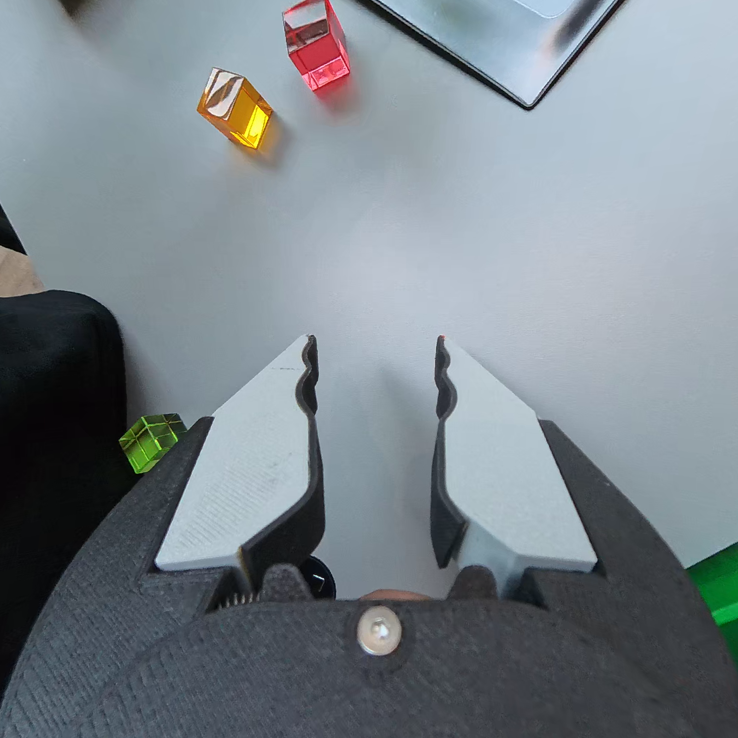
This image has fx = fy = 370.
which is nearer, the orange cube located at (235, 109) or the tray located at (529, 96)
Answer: tray
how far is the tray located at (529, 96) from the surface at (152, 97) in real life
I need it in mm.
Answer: 243
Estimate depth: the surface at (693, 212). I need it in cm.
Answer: 14.7
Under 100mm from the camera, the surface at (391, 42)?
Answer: No
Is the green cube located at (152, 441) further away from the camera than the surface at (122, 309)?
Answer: No
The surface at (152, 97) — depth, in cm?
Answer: 25.7
